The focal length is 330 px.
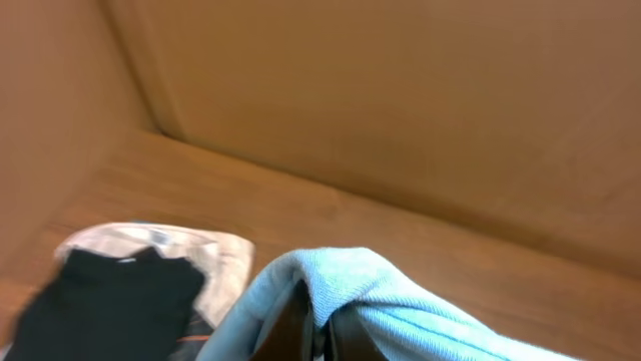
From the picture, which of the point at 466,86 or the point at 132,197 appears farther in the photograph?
the point at 132,197

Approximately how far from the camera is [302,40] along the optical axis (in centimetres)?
47.4

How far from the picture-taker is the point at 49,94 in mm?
524

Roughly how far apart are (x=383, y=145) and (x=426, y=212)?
20.7 cm

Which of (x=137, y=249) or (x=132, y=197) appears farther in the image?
(x=132, y=197)

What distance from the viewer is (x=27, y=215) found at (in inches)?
22.28

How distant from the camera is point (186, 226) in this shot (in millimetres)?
630

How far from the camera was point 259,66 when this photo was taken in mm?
533

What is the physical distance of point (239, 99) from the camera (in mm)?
606

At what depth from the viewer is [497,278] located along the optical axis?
64.5 centimetres

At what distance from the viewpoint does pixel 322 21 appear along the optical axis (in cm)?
44.3

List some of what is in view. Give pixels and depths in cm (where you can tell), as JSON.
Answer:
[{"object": "blue cloth", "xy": [350, 281]}, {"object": "brown cardboard wall", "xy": [402, 100], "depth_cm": 50.3}, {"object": "black folded garment", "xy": [110, 300], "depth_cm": 39.3}]

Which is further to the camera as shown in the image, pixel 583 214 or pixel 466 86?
pixel 583 214

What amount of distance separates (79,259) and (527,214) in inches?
29.02

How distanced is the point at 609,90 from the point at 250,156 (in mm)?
617

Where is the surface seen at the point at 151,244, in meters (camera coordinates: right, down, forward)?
(-0.272, 0.100, 0.518)

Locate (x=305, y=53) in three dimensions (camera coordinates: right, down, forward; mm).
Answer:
(-24, -192, 489)

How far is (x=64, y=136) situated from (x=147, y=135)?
0.604ft
